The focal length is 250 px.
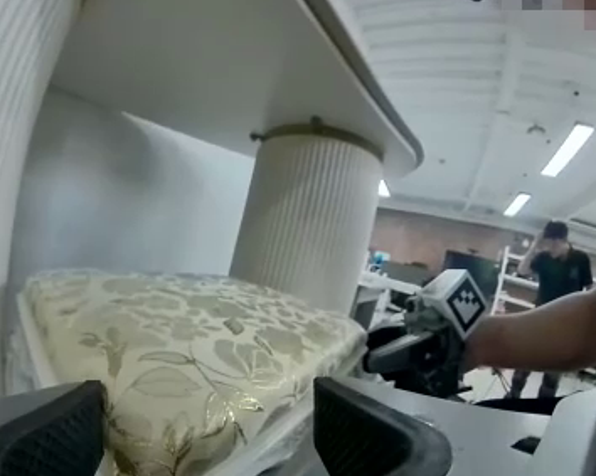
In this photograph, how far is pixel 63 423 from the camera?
1.81 inches

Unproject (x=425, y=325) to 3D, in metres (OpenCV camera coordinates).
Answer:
(0.177, 0.112, 0.341)

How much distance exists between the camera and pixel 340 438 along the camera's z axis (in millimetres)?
86

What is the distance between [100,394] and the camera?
7.3 cm

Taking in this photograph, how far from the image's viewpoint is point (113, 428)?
72mm

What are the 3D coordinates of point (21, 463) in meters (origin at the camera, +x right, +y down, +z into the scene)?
(-0.066, 0.061, 0.024)

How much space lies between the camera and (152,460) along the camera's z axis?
0.064m

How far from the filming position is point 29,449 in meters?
0.029

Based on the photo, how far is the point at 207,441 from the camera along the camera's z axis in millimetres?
83

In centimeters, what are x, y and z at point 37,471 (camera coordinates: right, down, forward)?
(-6.7, 6.9, 2.9)

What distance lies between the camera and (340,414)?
8.9 cm

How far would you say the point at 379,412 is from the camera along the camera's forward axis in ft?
0.252
